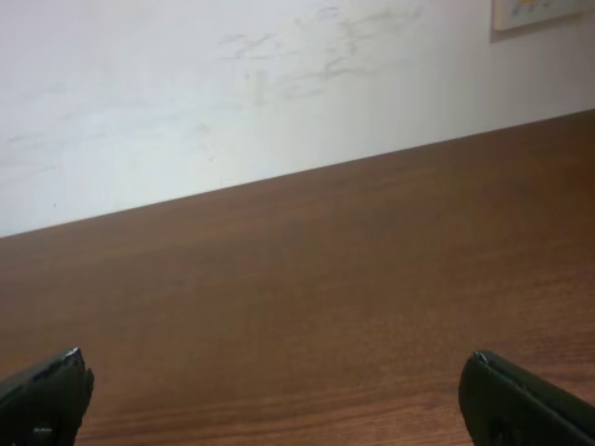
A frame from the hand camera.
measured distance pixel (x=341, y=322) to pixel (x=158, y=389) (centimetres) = 16
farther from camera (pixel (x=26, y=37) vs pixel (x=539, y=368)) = pixel (x=26, y=37)
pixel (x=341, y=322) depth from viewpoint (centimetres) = 34
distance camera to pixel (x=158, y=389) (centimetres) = 31
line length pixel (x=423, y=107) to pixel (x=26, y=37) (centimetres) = 55
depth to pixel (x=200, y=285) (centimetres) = 42
